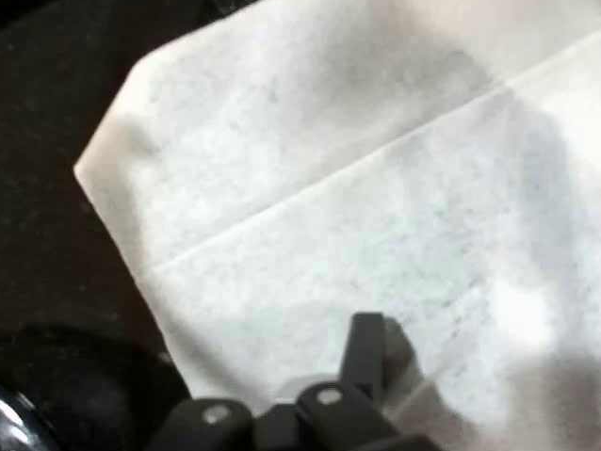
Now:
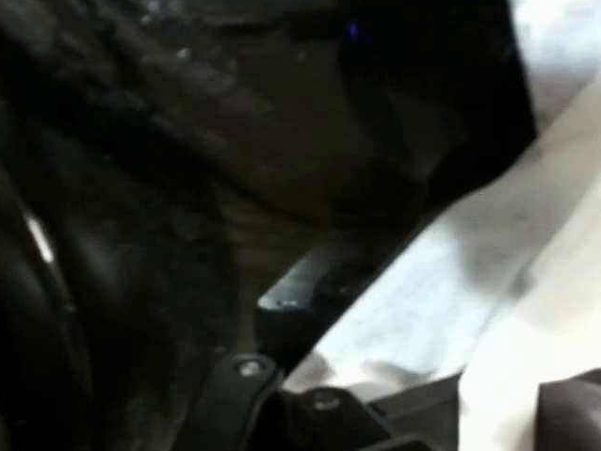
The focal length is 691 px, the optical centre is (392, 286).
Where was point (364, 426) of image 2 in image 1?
on the gripper
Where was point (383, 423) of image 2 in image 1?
on the gripper
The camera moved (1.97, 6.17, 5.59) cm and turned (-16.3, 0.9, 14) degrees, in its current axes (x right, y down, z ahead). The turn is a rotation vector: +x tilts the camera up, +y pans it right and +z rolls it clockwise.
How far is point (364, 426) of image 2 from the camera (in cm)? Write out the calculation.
Same point in image 1: it moves with the camera, so can't triangulate
Estimated depth: about 10.9 cm
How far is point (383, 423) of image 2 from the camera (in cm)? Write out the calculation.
Same point in image 1: it moves with the camera, so can't triangulate
Estimated depth: about 11.1 cm
